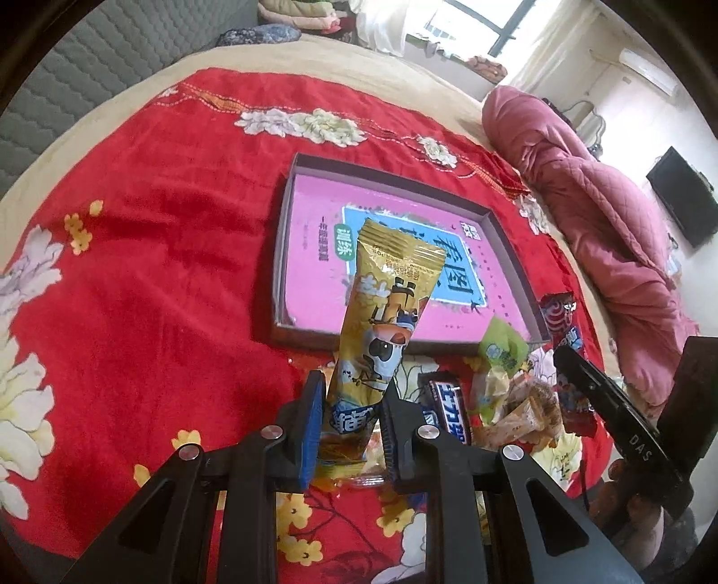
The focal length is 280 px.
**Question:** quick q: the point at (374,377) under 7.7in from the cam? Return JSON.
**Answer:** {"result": true}

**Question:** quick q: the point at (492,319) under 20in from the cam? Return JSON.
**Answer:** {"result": true}

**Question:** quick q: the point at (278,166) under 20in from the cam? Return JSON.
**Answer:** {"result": true}

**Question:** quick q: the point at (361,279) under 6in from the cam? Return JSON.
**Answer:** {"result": true}

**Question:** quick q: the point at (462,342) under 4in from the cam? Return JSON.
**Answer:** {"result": false}

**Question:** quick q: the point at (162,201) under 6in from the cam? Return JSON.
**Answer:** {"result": false}

